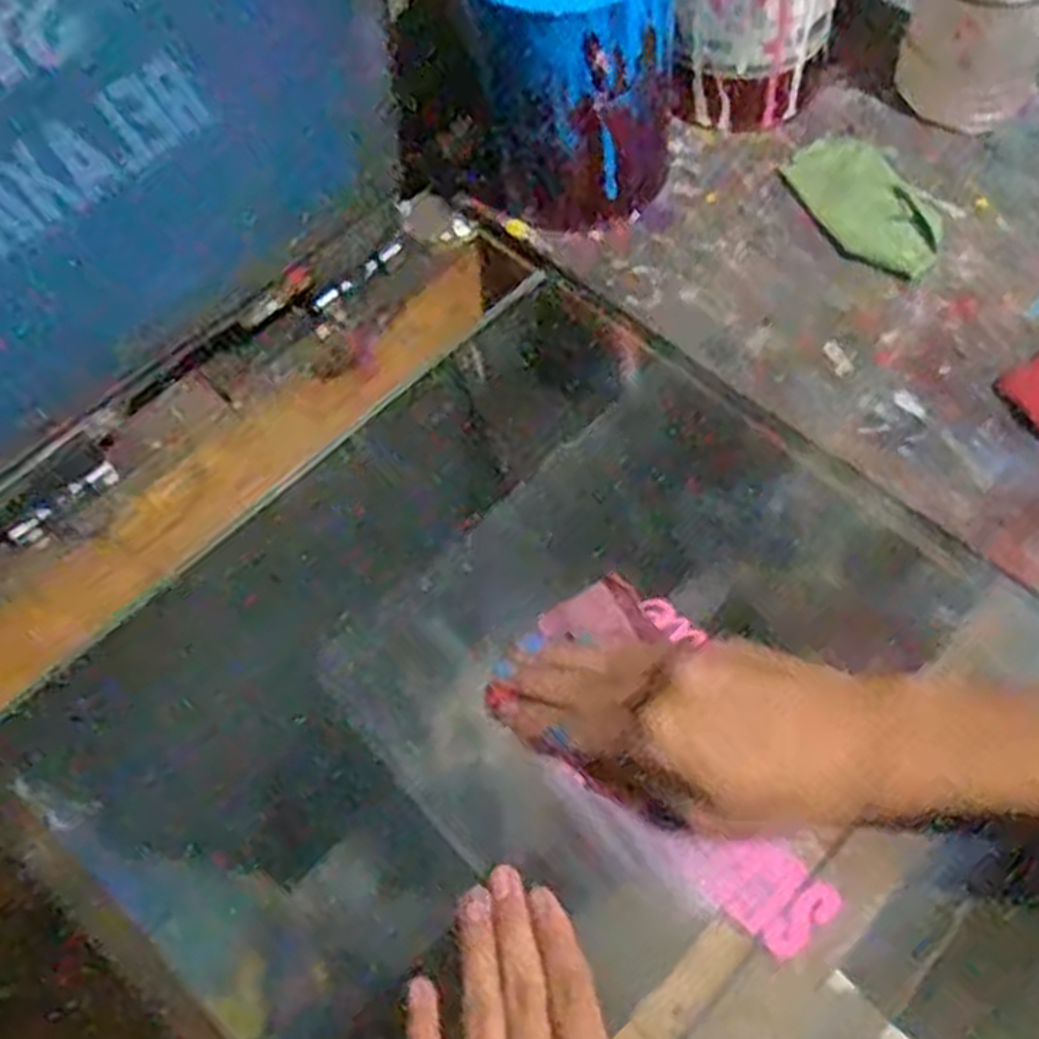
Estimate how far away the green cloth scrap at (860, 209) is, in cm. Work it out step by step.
Edge pixels: (803, 147), (925, 275)
True size: about 10.3 cm
Apparent size = sqrt((925 - 803)^2 + (275 - 147)^2) = 177 px
Focal length: about 1050 px
Depth = focal length * true size / apparent size = 1050 * 10.3 / 177 = 61.1 cm
